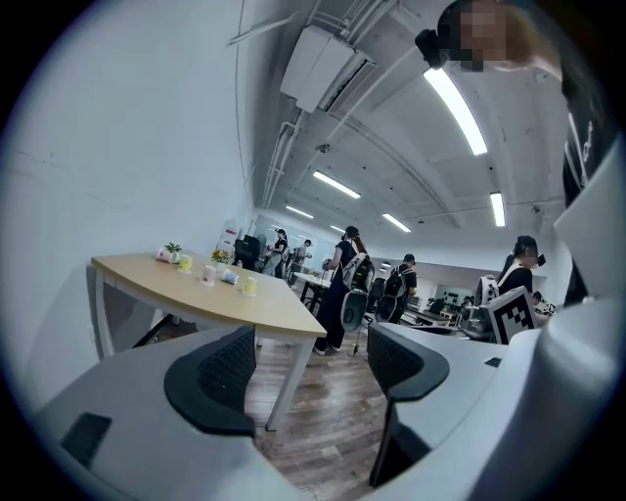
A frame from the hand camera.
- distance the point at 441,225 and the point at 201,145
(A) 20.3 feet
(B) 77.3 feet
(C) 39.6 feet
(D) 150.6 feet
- A
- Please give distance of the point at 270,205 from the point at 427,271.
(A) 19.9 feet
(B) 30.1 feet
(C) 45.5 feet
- A
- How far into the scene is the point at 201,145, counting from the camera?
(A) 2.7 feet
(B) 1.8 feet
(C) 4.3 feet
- A
